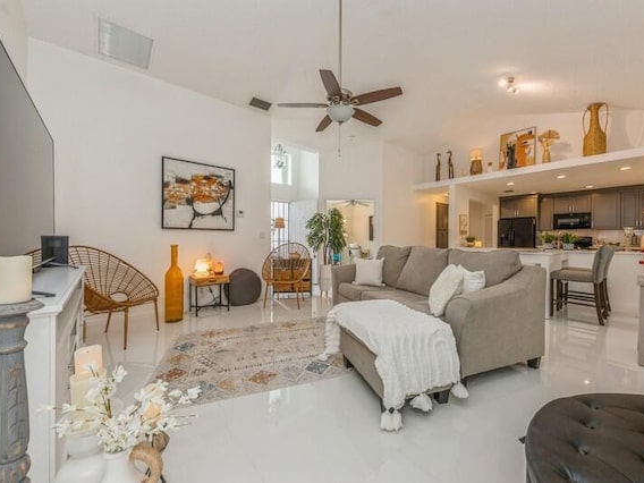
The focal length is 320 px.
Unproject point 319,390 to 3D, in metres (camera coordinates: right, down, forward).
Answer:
(-0.02, 1.06, 2.28)

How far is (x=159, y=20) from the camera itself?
10.9 feet

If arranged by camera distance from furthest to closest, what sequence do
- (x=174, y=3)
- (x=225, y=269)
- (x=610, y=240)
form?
(x=610, y=240) > (x=225, y=269) > (x=174, y=3)

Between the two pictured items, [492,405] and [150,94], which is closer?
[492,405]

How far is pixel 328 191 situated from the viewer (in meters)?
6.74

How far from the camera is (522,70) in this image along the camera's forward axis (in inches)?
153

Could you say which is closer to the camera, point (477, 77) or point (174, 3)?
point (174, 3)

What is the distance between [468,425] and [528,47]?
377 cm

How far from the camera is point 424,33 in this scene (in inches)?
136

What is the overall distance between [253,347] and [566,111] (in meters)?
5.93

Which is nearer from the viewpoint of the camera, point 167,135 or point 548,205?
point 167,135

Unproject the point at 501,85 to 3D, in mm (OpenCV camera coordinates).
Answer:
(2530, -2189, 4386)

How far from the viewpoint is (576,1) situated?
2631 millimetres

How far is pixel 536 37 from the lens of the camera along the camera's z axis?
3187 millimetres

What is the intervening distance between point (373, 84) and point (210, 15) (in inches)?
88.7

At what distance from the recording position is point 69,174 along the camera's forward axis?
3.70 metres

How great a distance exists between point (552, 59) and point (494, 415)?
384 centimetres

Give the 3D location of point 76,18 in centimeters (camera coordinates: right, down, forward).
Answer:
(-244, -222, 327)

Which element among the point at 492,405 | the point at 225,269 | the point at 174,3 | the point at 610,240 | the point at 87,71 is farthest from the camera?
the point at 610,240

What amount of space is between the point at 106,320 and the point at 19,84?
3033 mm

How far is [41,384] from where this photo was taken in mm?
1103

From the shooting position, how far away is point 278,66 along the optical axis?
414 cm

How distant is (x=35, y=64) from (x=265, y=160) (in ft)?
9.31
